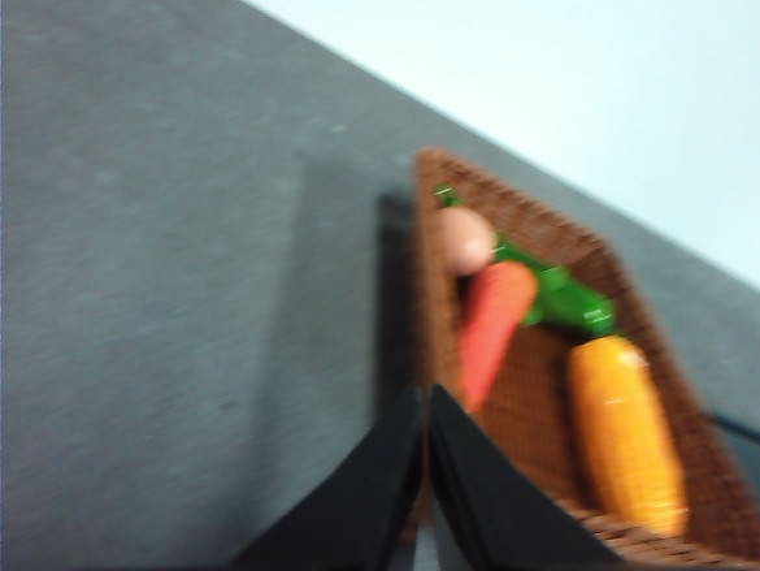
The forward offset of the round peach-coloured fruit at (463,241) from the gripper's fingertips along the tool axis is 27.2 centimetres.
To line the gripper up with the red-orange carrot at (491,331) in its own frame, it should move 3.6 centimetres right and 8.3 centimetres down.
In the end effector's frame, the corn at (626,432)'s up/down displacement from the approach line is 12.6 centimetres down.
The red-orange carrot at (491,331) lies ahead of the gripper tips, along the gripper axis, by 19.2 centimetres.
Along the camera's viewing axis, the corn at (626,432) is 31.5 centimetres out.
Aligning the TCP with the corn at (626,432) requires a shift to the right.
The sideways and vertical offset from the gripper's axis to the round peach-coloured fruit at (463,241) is 2.4 centimetres right and 5.7 centimetres down.
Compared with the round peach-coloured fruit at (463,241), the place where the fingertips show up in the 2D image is lower.
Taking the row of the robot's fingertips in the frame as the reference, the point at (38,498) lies below it.
